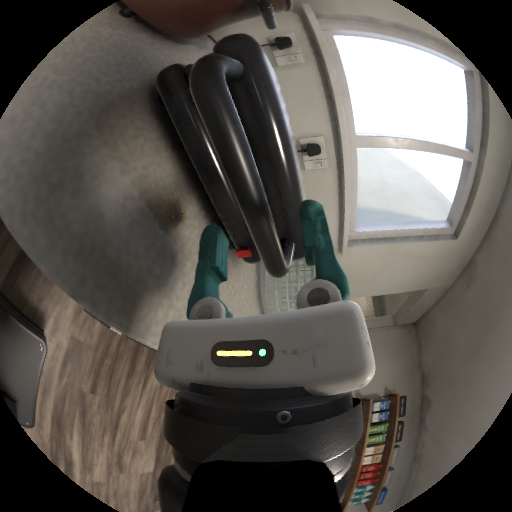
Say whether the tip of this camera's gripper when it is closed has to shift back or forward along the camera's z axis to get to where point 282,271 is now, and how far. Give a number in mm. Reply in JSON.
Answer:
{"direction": "forward", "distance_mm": 57}

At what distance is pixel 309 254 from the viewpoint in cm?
8.8

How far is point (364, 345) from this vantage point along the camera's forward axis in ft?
0.114

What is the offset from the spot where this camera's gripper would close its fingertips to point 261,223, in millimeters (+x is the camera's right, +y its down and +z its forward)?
(0, -3, 10)

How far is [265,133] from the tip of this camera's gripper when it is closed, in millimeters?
87

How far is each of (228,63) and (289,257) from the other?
0.660 feet

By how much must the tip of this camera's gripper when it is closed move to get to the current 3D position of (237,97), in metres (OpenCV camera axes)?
(-0.020, -0.115, -0.015)

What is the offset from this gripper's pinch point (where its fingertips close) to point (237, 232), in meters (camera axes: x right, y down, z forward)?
(-0.028, -0.009, 0.107)

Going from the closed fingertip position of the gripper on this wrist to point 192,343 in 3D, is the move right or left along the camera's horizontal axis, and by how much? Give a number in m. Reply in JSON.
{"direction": "left", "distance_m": 0.024}

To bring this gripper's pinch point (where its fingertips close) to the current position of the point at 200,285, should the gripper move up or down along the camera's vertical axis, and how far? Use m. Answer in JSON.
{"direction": "down", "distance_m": 0.038}

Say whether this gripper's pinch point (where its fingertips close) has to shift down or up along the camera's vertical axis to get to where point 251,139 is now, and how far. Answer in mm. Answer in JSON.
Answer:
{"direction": "up", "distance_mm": 86}

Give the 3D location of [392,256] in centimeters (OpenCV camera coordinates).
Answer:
(76.1, 0.3, 76.9)

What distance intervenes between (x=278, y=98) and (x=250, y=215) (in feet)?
0.382

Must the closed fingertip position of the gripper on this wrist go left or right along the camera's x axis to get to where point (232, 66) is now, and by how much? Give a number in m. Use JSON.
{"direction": "left", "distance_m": 0.020}

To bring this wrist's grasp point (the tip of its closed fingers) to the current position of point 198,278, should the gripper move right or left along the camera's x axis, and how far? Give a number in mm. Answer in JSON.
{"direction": "left", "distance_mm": 36}

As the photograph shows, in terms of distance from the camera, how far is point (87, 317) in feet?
1.863

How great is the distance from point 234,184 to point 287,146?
7.8 centimetres

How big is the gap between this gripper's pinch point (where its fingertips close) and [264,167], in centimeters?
7.4

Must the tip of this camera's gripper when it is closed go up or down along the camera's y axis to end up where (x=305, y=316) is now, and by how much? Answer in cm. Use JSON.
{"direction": "down", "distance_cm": 3.9}

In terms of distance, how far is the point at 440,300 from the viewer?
0.949 m
